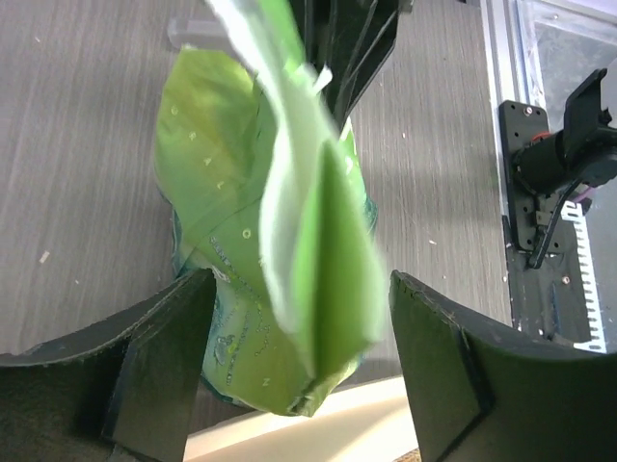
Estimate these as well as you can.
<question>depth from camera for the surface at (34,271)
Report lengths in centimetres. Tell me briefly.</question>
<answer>The surface at (34,271) sits about 30.5 cm away.</answer>
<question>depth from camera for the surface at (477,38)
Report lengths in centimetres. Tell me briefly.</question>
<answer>The surface at (477,38) sits about 51.6 cm away.</answer>
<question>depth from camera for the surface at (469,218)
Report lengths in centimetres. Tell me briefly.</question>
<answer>The surface at (469,218) sits about 43.7 cm away.</answer>
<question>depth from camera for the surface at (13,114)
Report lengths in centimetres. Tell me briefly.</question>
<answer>The surface at (13,114) sits about 33.1 cm away.</answer>
